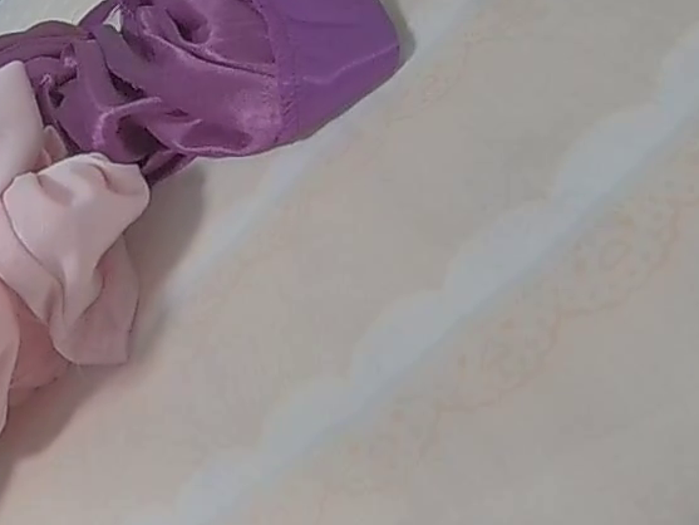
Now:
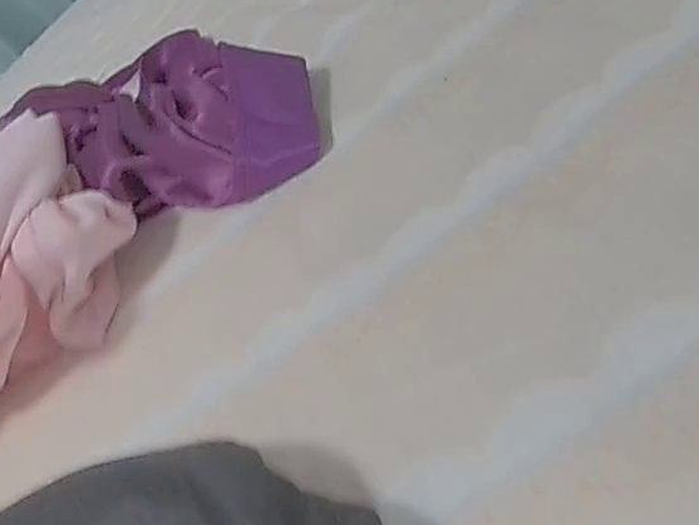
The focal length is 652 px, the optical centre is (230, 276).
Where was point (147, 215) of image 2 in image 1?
[160, 175]
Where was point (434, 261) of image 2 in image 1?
[654, 196]
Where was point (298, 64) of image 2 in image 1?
out of view
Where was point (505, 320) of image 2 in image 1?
out of view
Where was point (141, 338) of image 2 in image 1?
[181, 347]
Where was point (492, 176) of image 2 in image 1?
out of view
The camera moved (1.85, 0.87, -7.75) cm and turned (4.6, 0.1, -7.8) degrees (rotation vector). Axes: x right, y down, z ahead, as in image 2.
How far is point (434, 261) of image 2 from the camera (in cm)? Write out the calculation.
In image 1: (654, 196)
Lens distortion: too large to triangulate
Estimated depth ≈ 18.3 cm
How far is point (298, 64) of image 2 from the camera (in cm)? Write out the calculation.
In image 1: out of view, so can't triangulate
Estimated depth ≈ 28.6 cm
